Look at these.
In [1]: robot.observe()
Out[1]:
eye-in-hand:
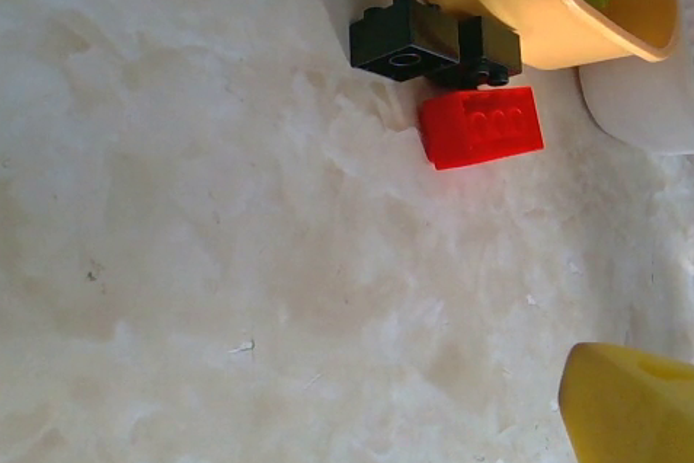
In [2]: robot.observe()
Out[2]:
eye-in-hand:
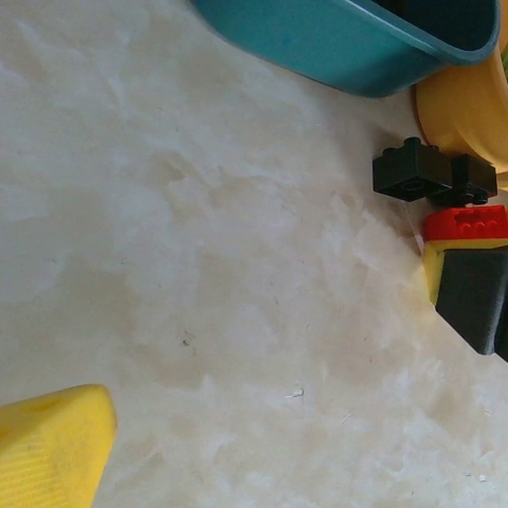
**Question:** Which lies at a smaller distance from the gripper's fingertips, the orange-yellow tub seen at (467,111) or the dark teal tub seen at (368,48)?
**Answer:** the dark teal tub

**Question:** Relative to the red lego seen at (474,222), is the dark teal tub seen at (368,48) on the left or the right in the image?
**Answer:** left

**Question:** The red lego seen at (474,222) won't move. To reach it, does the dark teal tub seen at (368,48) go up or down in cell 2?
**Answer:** down

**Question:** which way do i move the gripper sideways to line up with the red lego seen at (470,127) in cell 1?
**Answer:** right

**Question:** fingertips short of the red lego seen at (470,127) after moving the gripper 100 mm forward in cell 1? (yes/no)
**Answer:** yes

